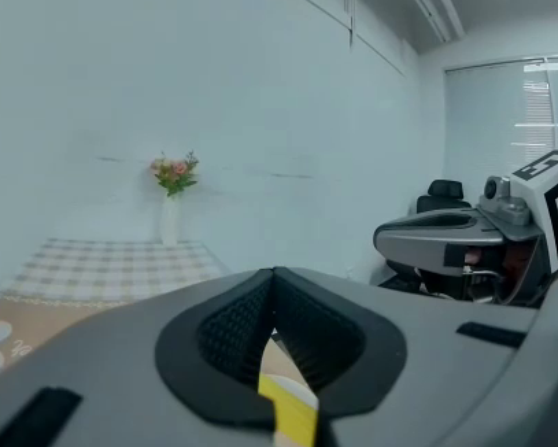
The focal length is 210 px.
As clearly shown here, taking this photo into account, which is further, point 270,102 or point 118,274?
point 270,102

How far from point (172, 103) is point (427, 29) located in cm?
293.0

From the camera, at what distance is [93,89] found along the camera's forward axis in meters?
0.47

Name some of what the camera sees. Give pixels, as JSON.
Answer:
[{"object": "corn", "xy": [289, 416]}]

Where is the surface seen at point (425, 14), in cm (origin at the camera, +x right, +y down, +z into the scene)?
(146.0, -184.1, 106.8)

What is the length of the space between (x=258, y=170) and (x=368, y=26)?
1560 millimetres

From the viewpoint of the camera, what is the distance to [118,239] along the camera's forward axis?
68.4 cm

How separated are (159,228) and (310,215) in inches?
30.86

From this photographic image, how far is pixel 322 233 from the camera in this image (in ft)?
4.24

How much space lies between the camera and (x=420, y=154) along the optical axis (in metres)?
1.97

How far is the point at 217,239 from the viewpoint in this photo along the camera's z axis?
91.2 centimetres

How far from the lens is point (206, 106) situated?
709 millimetres

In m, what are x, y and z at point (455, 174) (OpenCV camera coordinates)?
(1.949, -0.421, 1.852)

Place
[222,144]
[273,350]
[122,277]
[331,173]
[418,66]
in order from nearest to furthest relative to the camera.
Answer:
[273,350], [122,277], [222,144], [331,173], [418,66]

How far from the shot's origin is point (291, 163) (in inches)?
40.11

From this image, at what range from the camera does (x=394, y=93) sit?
1.46 metres

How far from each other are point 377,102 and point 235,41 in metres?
1.19

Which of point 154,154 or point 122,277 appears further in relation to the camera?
point 154,154
